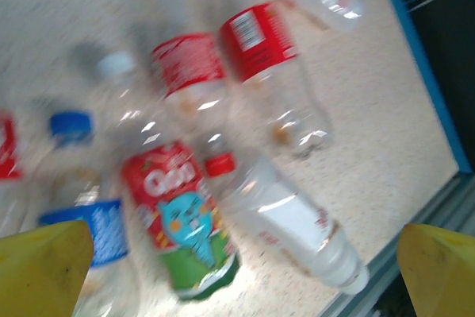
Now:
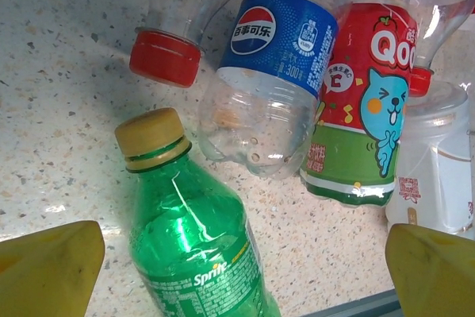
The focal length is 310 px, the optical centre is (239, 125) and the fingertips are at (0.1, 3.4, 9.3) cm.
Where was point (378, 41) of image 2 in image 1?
[150, 183]
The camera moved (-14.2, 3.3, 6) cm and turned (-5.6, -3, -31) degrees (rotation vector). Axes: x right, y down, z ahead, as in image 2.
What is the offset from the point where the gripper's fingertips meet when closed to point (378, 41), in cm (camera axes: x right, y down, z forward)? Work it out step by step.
Match in image 1: (150, 183)
Lens distortion: small
Corrected for the turn = (150, 183) rotated by (5.6, 3, 31) degrees = (158, 104)
Shift in x = 158 − 378 = -220 px
Pixels from centre = 158 − 239 = -81 px
Depth = (focal length × move right − pixels from centre × move ahead) / shift = (310 × (-14.2) − (-81) × 6) / (-220) = (-4402 − (-486)) / (-220) = -3916 / (-220) = 17.8 cm
Right of the camera = (x − centre x) × depth / focal length = (378 − 239) × 17.8 / 310 = 8.0 cm
Down from the camera = (y − centre y) × depth / focal length = (41 − 125) × 17.8 / 310 = -4.8 cm
Offset = (right, down, depth) − fingertips = (8.0, -4.8, 17.8) − (0.1, 3.4, 9.3) = (7.9, -8.2, 8.5) cm
Is that point where the fingertips would close? no
